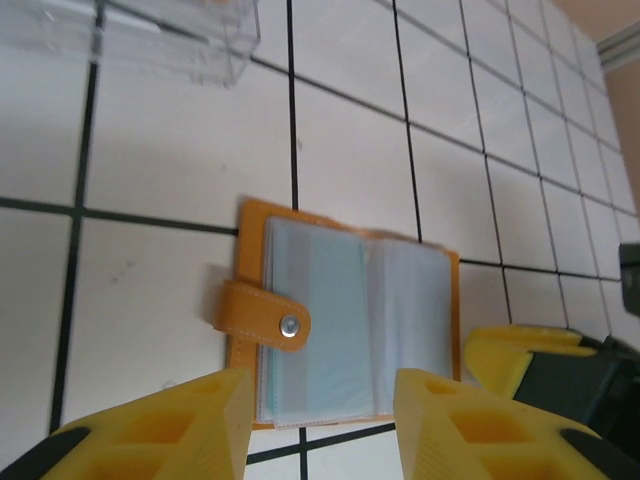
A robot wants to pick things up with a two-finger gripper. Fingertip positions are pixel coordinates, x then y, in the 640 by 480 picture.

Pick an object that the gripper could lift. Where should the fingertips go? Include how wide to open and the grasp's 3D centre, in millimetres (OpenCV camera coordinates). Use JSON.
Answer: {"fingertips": [[258, 368], [281, 278]], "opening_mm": 41, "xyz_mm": [-21, 35, 175]}

